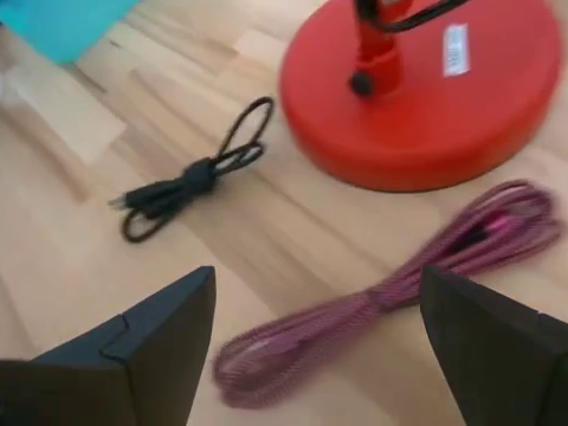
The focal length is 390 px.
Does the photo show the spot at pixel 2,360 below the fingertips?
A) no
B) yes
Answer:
B)
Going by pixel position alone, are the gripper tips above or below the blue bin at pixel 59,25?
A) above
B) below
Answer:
B)
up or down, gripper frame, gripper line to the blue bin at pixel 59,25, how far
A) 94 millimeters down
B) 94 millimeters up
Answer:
B)
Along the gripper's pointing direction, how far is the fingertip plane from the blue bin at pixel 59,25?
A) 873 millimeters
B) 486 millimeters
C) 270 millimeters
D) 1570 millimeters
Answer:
C)
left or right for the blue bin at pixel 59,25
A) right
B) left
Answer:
B)
